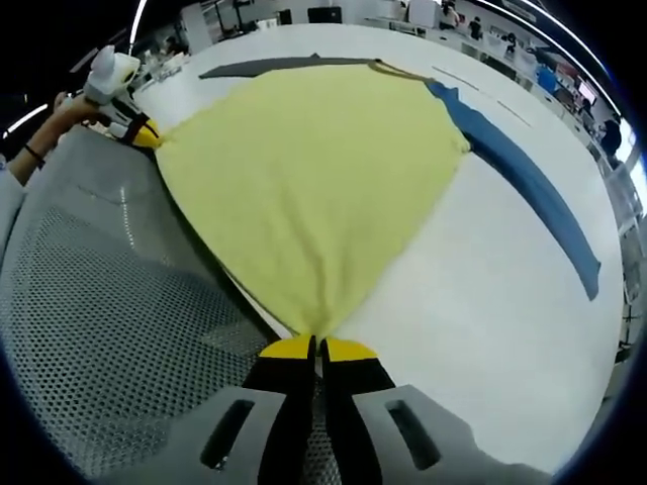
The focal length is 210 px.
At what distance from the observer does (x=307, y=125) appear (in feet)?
0.68

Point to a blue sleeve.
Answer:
[527,182]

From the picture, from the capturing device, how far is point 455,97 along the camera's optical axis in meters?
0.23

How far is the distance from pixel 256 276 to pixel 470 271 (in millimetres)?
153

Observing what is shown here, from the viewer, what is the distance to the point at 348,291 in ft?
0.42

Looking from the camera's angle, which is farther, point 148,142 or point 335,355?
point 148,142

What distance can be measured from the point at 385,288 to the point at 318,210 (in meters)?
0.07

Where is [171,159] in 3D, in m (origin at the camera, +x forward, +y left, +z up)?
(0.215, 0.194, 0.111)

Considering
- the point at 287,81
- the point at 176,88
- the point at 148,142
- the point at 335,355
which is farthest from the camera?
the point at 176,88

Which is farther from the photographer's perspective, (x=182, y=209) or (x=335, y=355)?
(x=182, y=209)

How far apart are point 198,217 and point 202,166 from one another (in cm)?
7.1

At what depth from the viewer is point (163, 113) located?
317 millimetres

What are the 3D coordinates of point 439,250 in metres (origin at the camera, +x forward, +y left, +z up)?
(0.137, -0.086, -0.005)

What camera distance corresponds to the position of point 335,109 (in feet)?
0.72

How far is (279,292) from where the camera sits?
133mm

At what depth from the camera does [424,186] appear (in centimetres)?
15.9

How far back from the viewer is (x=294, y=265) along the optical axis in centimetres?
13.9

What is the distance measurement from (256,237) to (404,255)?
0.346 feet
